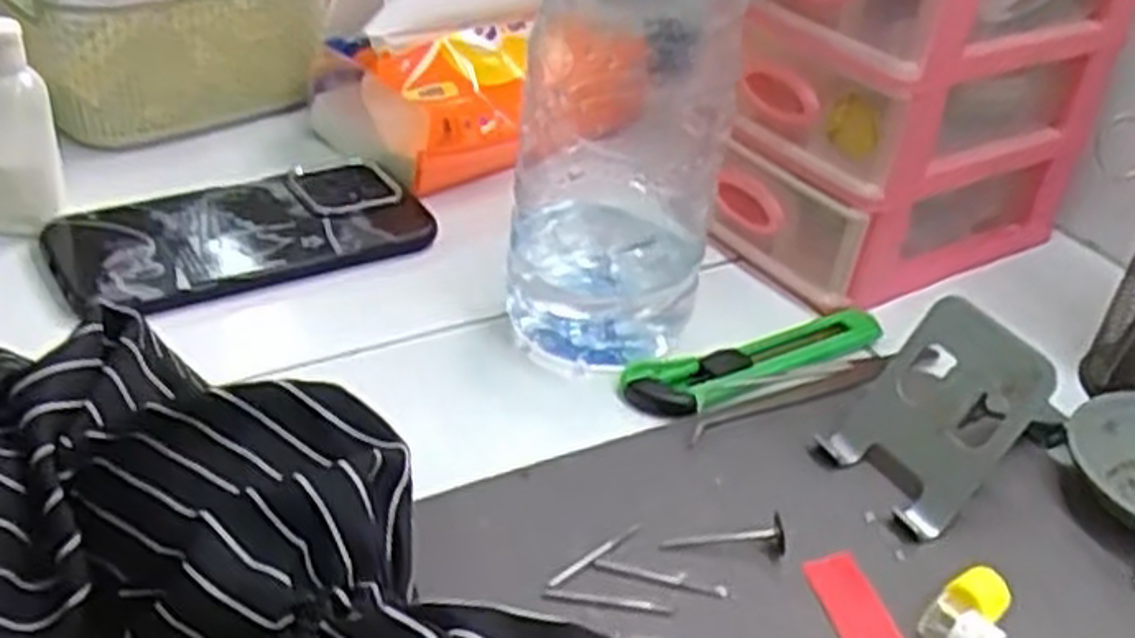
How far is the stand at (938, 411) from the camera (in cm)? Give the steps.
Edges: (1043, 354), (894, 515)
Physical span parallel to the image plane ≈ 8.5 cm
Span in the image = √((1043 − 894)² + (515 − 354)²) = 219 px
Focal length ≈ 1140 px
Depth = focal length × physical span / span in the image = 1140 × 8.5 / 219 = 44.2 cm
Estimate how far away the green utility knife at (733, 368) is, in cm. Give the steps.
Edges: (621, 398), (881, 330)
Physical span parallel to the image plane ≈ 11.9 cm
Span in the image = √((881 − 621)² + (398 − 330)²) = 269 px
Depth = focal length × physical span / span in the image = 1140 × 11.9 / 269 = 50.4 cm
